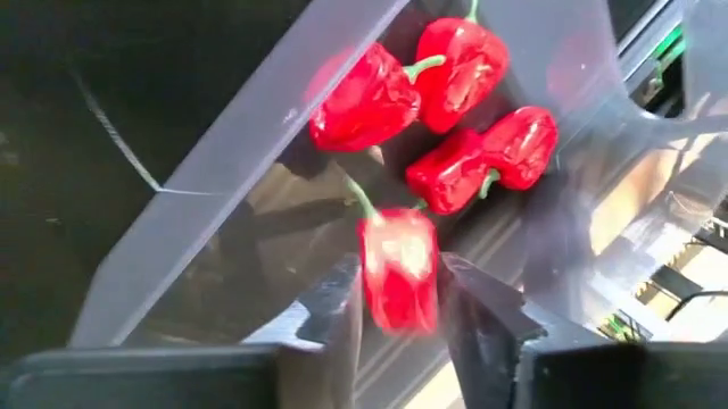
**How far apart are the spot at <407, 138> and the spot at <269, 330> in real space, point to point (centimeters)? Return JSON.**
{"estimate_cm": 10.7}

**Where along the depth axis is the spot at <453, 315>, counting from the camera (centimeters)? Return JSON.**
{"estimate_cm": 8.8}

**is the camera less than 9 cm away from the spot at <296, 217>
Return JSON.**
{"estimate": false}

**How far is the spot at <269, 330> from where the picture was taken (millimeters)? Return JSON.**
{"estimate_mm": 63}

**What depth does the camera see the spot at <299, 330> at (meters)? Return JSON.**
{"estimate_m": 0.062}

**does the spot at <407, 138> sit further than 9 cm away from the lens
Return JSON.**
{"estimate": true}

